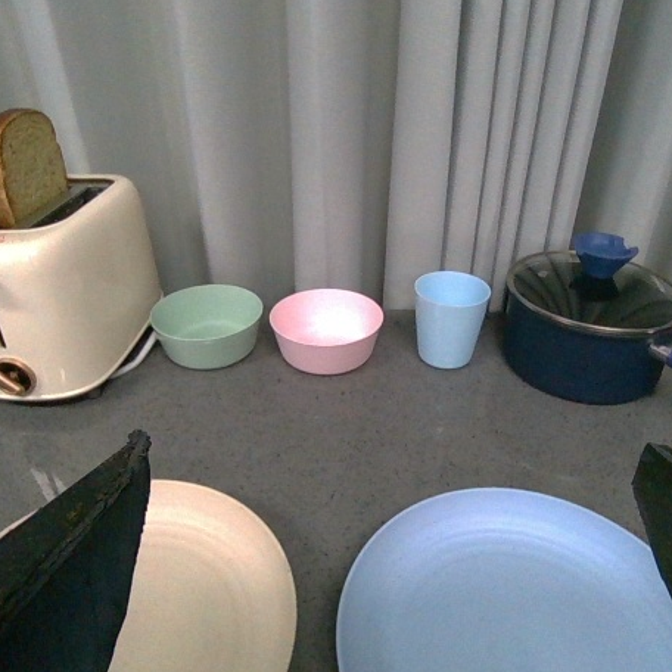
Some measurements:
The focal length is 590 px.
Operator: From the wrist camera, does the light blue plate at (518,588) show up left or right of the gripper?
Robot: Right.
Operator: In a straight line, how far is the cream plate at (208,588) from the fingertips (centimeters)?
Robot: ~32.5 cm.
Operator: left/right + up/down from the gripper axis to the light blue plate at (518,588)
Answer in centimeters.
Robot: 10.8 cm to the right, 26.9 cm down.
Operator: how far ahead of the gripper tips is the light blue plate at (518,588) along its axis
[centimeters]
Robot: ~17.0 cm.
